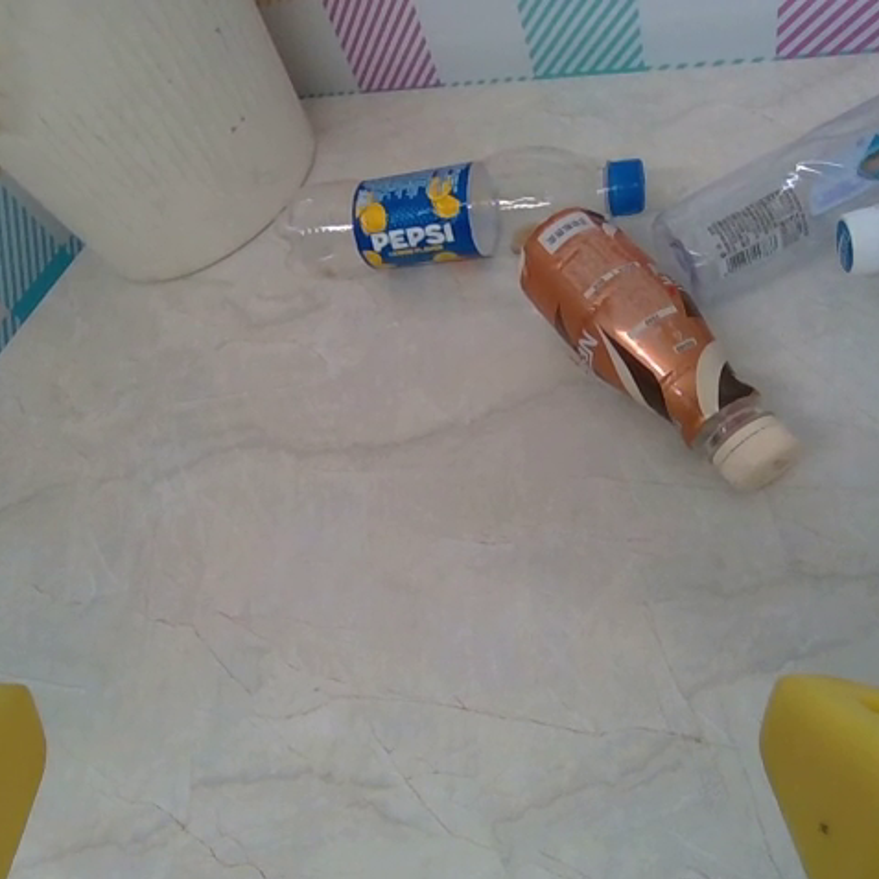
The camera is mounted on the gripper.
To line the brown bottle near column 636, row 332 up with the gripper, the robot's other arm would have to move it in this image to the left.
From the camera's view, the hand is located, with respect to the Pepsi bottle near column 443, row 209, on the left.
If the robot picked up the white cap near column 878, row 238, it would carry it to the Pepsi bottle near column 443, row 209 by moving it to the left in the frame.
